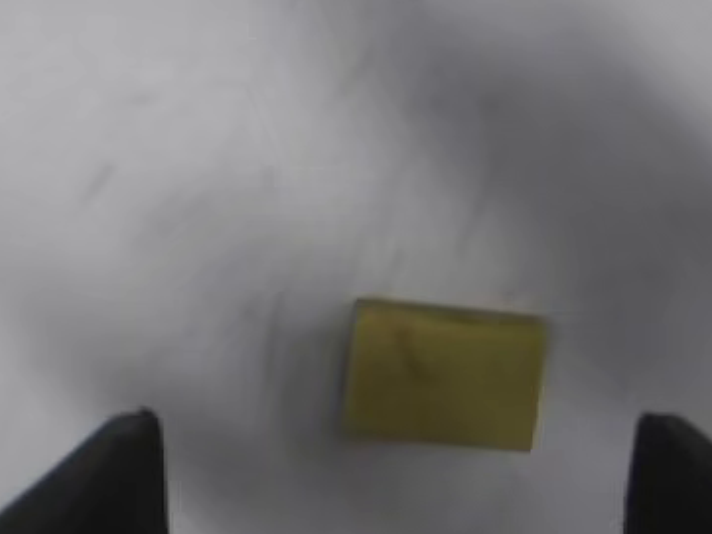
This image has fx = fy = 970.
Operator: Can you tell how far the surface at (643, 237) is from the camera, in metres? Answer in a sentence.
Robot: The surface at (643, 237) is at a depth of 0.170 m.
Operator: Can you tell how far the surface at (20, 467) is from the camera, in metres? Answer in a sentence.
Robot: The surface at (20, 467) is at a depth of 0.174 m.
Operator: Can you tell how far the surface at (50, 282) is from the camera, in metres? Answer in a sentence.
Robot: The surface at (50, 282) is at a depth of 0.169 m.
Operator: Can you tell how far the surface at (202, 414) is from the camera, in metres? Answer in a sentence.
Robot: The surface at (202, 414) is at a depth of 0.174 m.
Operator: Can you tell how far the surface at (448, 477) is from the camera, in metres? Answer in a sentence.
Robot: The surface at (448, 477) is at a depth of 0.177 m.
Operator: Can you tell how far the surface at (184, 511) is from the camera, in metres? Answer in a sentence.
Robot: The surface at (184, 511) is at a depth of 0.177 m.
